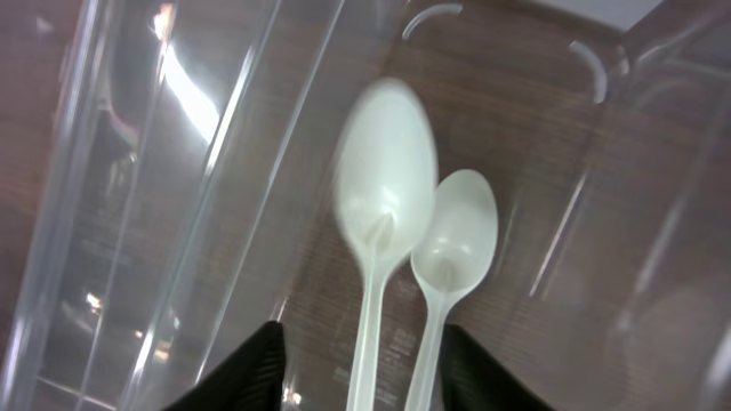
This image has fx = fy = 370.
Gripper vs the white spoon at <386, 167> in the camera picture: move up or move down to point straight at it? up
Would the hand remain short of the white spoon at <386, 167> following a 6 centimetres forward move along its axis? yes
Does the end effector have to travel left to line up with the white spoon at <386, 167>? no
